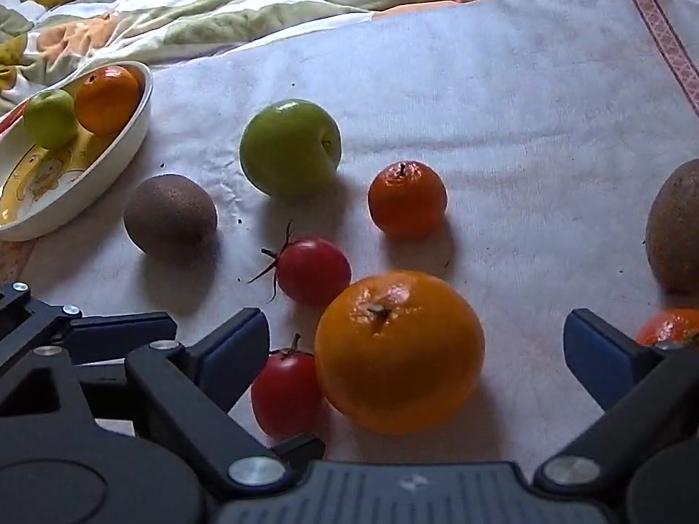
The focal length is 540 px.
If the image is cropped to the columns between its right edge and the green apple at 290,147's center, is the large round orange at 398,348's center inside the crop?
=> yes
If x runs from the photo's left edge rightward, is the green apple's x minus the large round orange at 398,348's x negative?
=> yes
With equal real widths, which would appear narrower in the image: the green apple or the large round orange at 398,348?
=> the green apple
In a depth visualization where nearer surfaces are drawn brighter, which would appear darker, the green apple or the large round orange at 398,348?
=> the green apple
